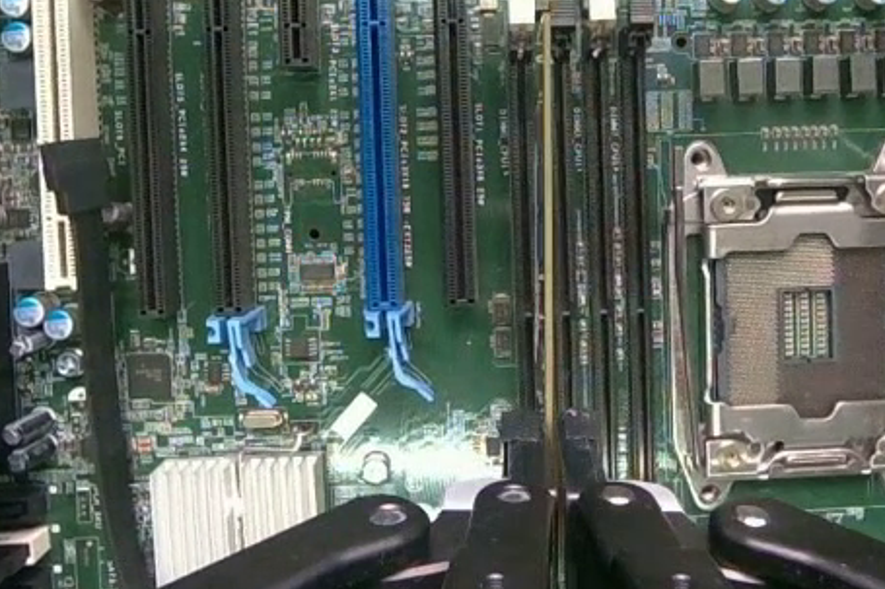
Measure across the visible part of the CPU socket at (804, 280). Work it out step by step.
True size ≈ 8.3 cm
Endpoints: (800, 175), (812, 474)
Apparent size = √((812 - 800)² + (474 - 175)²) = 299 px
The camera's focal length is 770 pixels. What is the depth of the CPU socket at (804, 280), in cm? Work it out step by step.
Distance = focal length · true size / apparent size = 770 · 8.3 / 299 = 21.4 cm
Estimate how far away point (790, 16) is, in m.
0.213
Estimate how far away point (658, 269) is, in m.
0.213
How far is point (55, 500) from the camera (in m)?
0.211
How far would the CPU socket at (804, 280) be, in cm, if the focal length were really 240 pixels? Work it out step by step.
Distance = focal length · true size / apparent size = 240 · 8.3 / 299 = 6.7 cm
